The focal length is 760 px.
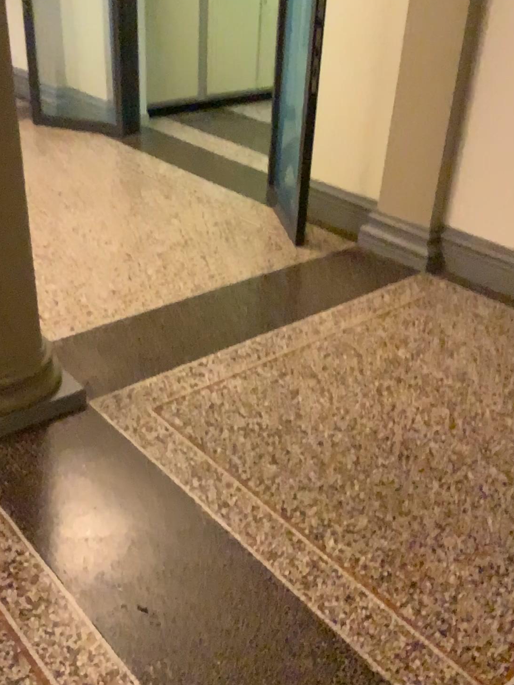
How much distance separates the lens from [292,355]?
343 cm

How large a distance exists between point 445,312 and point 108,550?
226 cm

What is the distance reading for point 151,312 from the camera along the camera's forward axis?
3.71 m

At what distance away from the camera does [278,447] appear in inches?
111

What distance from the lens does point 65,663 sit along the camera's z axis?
6.49ft

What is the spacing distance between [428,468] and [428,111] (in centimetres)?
217

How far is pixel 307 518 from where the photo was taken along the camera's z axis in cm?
251

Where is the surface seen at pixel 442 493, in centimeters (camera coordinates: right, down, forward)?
(64, 52, 265)

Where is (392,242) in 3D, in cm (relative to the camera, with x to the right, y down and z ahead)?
(79, -58, 445)

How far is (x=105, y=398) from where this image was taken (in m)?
3.06

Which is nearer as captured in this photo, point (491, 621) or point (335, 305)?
point (491, 621)

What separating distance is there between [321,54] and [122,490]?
3121 mm

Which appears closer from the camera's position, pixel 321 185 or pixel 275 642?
pixel 275 642

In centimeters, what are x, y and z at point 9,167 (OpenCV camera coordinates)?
(-83, -59, 252)

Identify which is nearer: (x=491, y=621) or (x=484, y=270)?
(x=491, y=621)

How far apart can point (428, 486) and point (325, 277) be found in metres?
1.78

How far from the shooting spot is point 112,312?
12.1 feet

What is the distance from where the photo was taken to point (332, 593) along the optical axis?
7.34 feet

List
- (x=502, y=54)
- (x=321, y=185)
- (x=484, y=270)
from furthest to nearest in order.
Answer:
1. (x=321, y=185)
2. (x=484, y=270)
3. (x=502, y=54)

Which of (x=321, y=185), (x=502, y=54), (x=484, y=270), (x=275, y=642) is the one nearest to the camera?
(x=275, y=642)

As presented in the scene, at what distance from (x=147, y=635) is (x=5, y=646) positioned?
378 mm

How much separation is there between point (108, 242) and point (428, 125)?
6.36 ft

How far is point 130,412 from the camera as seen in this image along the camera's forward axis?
9.78 ft
